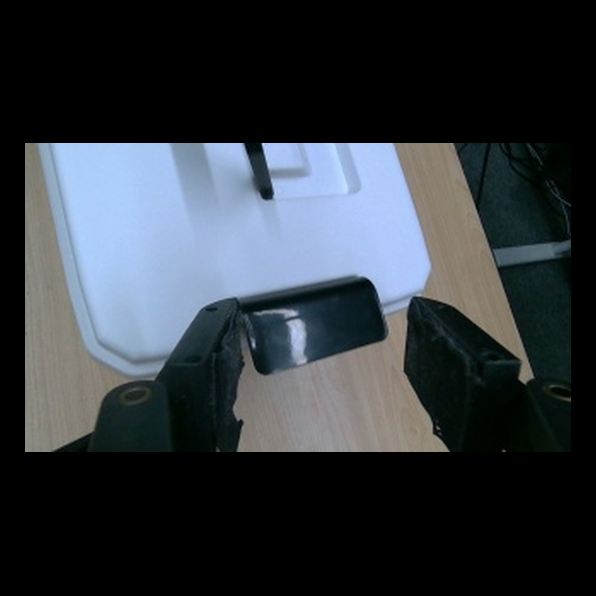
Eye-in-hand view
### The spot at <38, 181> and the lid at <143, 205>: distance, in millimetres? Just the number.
185

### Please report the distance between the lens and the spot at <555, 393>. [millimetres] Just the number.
68

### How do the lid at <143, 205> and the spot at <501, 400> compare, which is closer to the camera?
spot at <501, 400>

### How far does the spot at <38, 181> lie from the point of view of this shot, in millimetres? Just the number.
275

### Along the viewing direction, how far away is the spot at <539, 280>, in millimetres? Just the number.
1456

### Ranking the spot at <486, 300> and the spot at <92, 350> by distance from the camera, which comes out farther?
spot at <486, 300>

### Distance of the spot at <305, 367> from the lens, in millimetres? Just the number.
323

